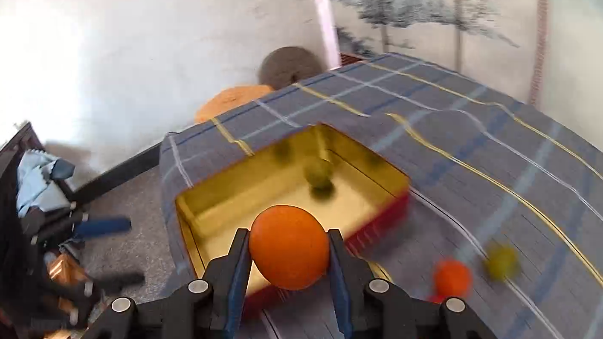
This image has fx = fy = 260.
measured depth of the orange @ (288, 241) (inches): 4.0
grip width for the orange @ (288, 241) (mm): 32
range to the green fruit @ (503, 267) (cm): 16.9
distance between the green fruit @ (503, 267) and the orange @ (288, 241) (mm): 218
